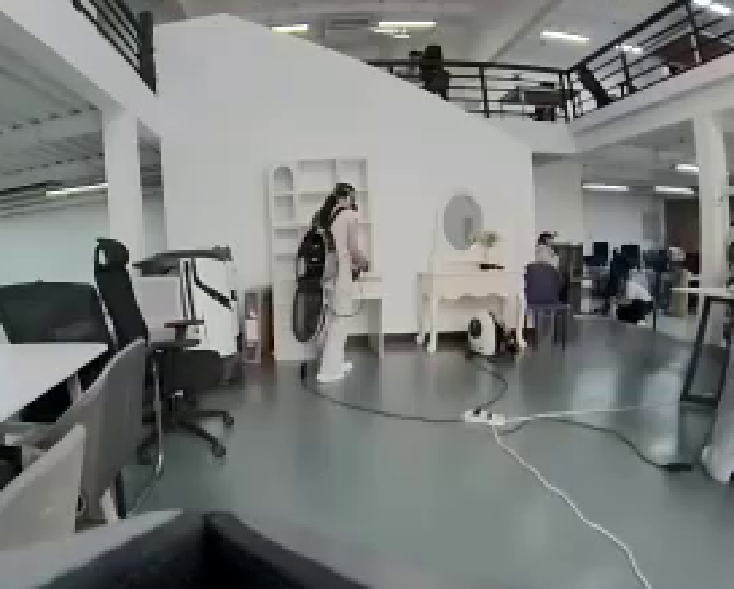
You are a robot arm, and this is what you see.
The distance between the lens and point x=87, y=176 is 4.716 metres.
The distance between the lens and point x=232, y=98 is 3.866 metres.
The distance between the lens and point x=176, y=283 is 2.635 metres.
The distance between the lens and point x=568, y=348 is 4.357 metres.
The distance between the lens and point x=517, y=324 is 4.262 metres.
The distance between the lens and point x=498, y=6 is 7.511 metres.
